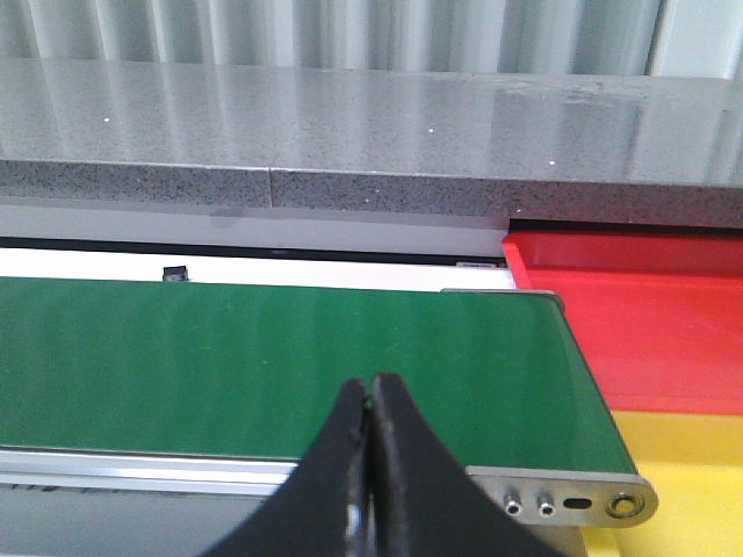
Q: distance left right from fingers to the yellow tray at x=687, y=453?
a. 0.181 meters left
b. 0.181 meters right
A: b.
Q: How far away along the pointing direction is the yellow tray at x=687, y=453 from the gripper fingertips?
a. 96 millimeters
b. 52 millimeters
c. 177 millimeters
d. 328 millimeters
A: c.
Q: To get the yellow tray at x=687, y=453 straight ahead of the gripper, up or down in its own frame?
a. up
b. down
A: b.
